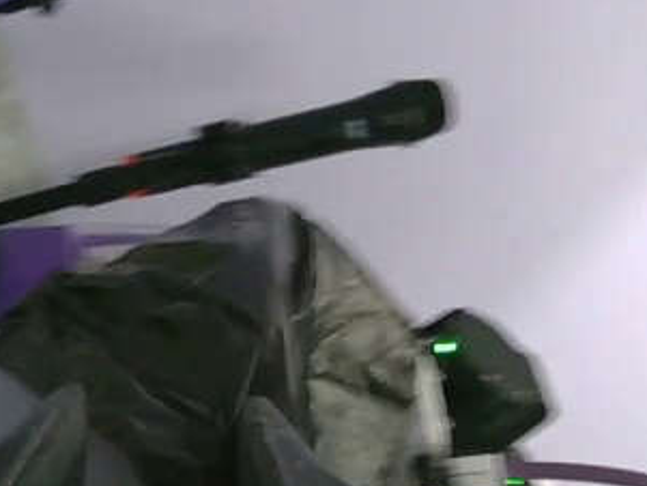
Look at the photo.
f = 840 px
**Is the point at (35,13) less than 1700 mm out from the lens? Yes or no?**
yes

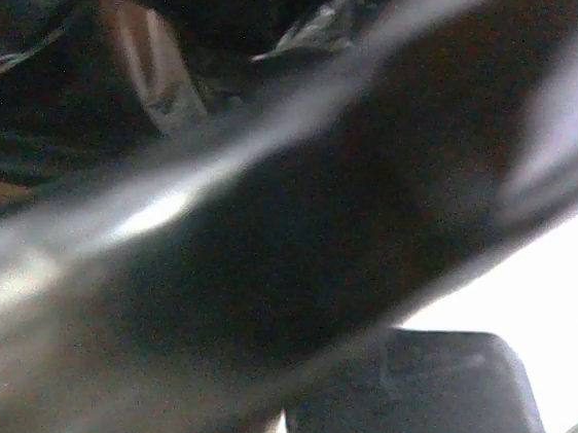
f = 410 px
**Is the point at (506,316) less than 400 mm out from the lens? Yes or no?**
yes

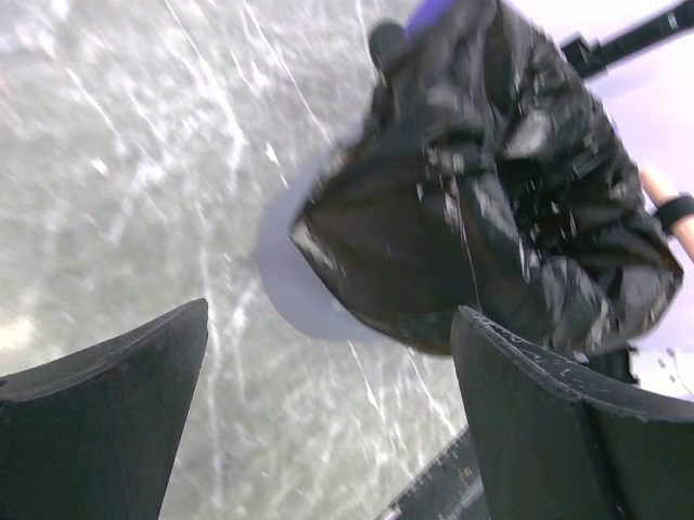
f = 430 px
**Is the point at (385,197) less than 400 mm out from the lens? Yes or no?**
yes

